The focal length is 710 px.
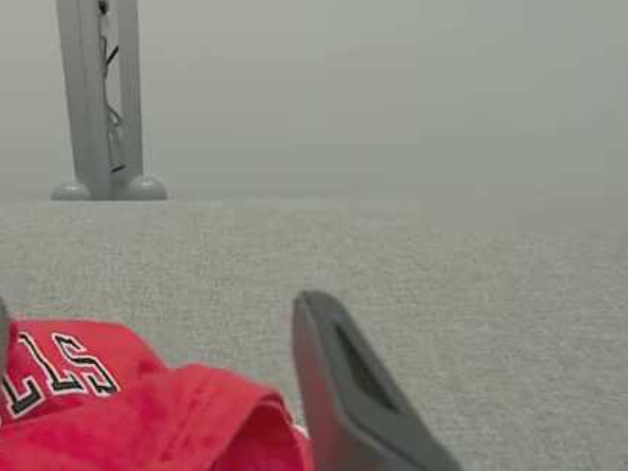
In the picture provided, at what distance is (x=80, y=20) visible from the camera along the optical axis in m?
0.597

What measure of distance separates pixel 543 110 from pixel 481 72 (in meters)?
0.070

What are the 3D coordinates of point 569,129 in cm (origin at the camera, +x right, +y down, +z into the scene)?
(22.2, -9.5, 71.3)

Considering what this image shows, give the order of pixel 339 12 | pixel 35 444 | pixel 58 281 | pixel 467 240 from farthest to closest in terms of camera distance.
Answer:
pixel 339 12 → pixel 467 240 → pixel 58 281 → pixel 35 444

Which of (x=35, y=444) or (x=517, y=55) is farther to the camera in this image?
(x=517, y=55)

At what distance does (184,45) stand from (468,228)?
350mm

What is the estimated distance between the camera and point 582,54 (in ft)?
2.221

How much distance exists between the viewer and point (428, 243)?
365mm

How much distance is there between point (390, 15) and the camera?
637 mm

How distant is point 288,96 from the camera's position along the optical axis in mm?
664

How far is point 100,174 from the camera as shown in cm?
67.4

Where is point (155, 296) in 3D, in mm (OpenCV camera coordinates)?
(-66, 26, 293)

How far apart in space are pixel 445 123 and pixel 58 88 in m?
0.354

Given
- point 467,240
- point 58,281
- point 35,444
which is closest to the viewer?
point 35,444

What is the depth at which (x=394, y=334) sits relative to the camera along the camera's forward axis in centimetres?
29.0

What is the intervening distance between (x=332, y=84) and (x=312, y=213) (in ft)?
0.985

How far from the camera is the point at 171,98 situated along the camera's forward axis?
25.63 inches

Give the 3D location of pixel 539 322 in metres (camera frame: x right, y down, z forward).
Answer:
(0.086, 0.035, 0.312)

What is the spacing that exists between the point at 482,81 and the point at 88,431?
0.580 m

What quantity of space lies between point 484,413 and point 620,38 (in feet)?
1.675

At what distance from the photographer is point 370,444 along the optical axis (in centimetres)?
8.2
